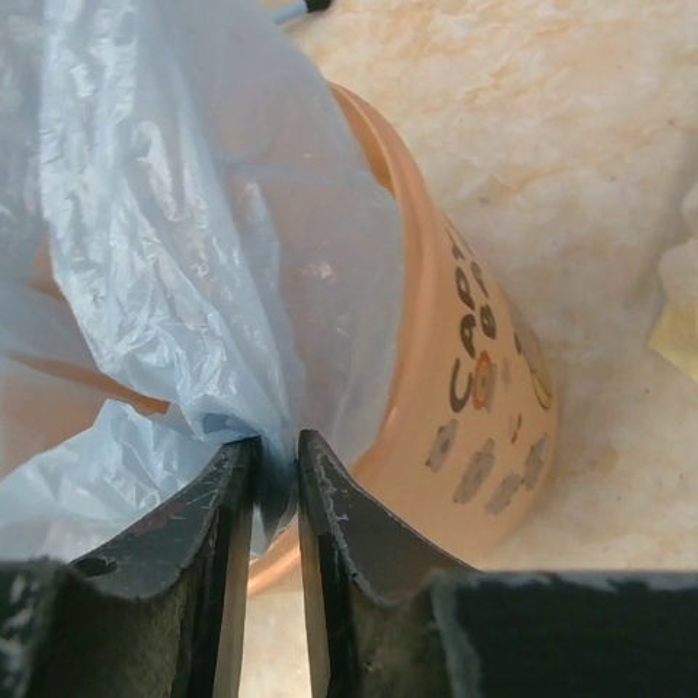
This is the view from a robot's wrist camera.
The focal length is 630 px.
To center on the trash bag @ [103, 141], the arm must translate left.
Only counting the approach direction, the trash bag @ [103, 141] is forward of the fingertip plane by 5.6 cm.
